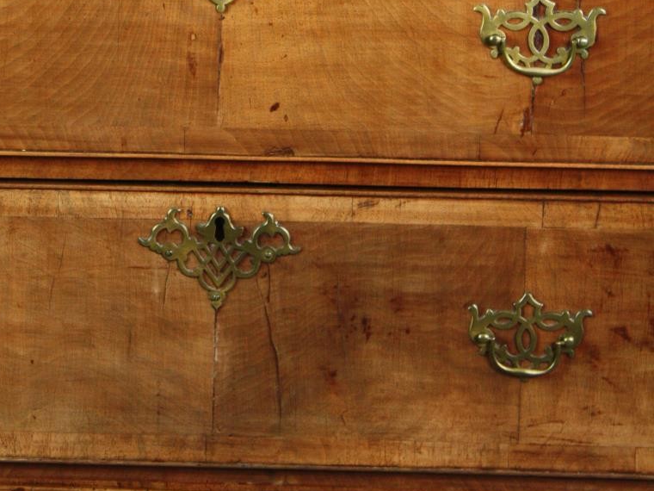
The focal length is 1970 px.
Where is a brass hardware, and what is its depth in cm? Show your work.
Location: (219, 249)
Edge pixels: (141, 244), (300, 251)
Size in the image = sqrt((300 - 141)^2 + (251 - 244)^2) = 159 px
Actual size ≈ 12.5 cm
Depth = focal length * actual size / size in the image = 1970 * 12.5 / 159 = 154.9 cm
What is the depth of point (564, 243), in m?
1.538
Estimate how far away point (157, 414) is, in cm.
154.5
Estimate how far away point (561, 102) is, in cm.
152.4
